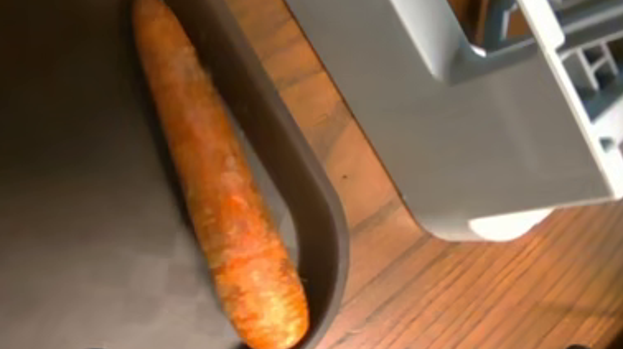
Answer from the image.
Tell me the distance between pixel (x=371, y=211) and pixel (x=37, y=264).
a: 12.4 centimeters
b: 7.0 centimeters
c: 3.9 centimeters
a
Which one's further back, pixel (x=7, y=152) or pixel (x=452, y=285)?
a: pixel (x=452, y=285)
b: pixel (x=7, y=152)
a
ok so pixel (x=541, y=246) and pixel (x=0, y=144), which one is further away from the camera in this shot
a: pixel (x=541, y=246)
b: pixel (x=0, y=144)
a
